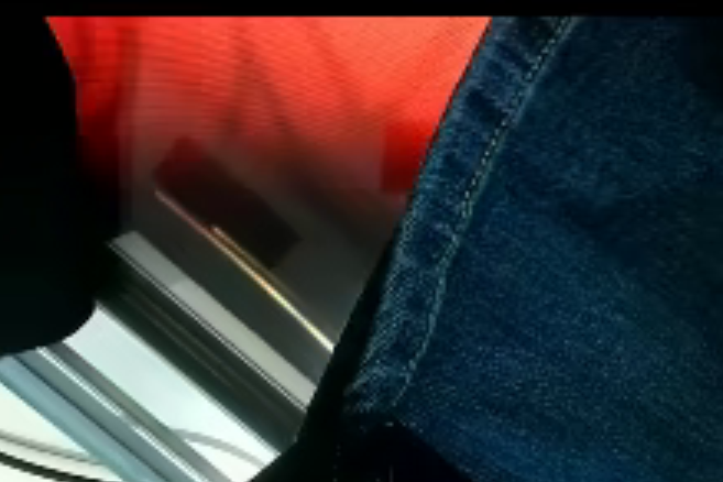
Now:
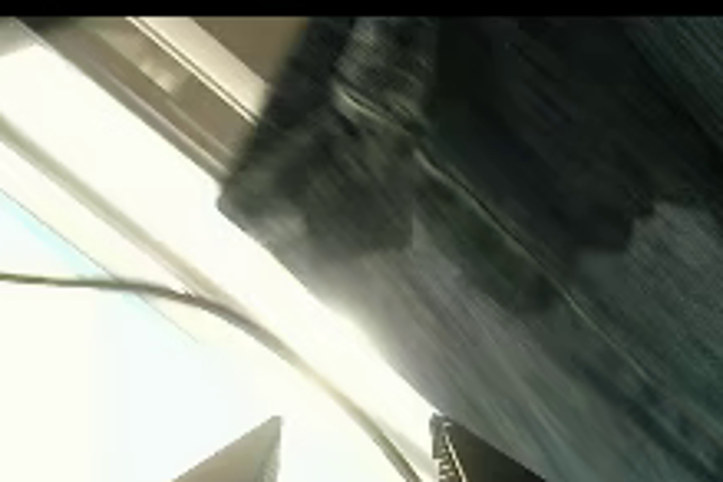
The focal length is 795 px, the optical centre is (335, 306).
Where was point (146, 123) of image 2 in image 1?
[168, 358]
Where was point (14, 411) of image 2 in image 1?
out of view
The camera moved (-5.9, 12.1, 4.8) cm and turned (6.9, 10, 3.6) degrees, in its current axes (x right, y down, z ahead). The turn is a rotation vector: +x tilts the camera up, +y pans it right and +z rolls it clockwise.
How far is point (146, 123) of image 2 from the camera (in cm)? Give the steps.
In image 1: (168, 358)
Lens distortion: small
With the camera's turn undone = (168, 358) rotated by (-6.9, -10, -3.6) degrees = (19, 477)
Shift in y = 477 − 123 = 354 px
Pixels from centre = 477 − 306 = 171 px
Depth = (focal length × move down − pixels from centre × move ahead) / shift = (795 × 12.1 − 171 × 4.8) / 354 = (9619.5 − 820.8) / 354 = 8798.7 / 354 = 24.9 cm
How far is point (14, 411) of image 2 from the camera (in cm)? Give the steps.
In image 1: out of view, so can't triangulate
Depth ≈ 27.9 cm
